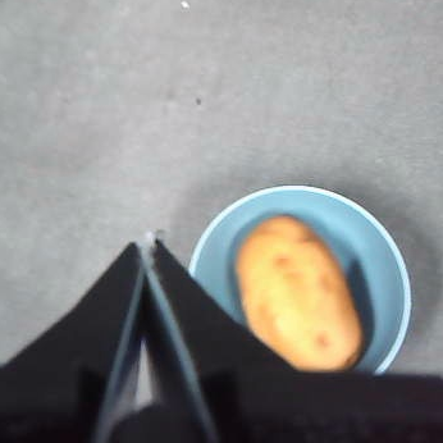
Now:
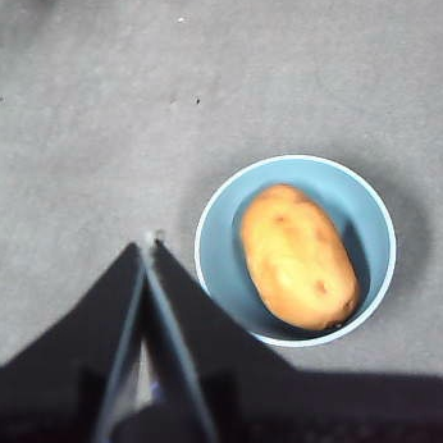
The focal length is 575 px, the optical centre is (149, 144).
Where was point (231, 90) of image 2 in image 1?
[235, 92]
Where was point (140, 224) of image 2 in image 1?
[128, 235]
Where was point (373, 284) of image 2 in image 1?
[377, 334]
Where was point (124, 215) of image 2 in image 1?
[112, 223]
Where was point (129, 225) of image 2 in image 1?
[117, 235]
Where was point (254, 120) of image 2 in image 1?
[258, 130]
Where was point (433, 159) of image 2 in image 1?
out of view
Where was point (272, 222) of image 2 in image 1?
[272, 263]
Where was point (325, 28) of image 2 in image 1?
[344, 32]
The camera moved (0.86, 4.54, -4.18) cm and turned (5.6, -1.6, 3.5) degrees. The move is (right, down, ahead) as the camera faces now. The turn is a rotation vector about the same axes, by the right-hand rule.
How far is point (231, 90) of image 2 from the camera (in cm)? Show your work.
In image 1: (235, 92)
Lens distortion: small
Corrected for the turn = (235, 92) rotated by (-5.6, 1.6, -3.5) degrees = (249, 143)
Disparity in y = 143 − 90 = 53 px
Pixels from centre = 143 − 144 = -1 px
Depth = (focal length × move down − pixels from centre × move ahead) / disparity = (575 × 4.54 − (-1) × (-4.18)) / 53 = (2610.5 − 4.18) / 53 = 2606.32 / 53 = 49.2 cm
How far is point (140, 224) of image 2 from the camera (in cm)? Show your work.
In image 1: (128, 235)
Lens distortion: small
Corrected for the turn = (128, 235) rotated by (-5.6, 1.6, -3.5) degrees = (151, 294)
Disparity in y = 294 − 224 = 70 px
Pixels from centre = 294 − 144 = 150 px
Depth = (focal length × move down − pixels from centre × move ahead) / disparity = (575 × 4.54 − 150 × (-4.18)) / 70 = (2610.5 − (-627)) / 70 = 3237.5 / 70 = 46.2 cm
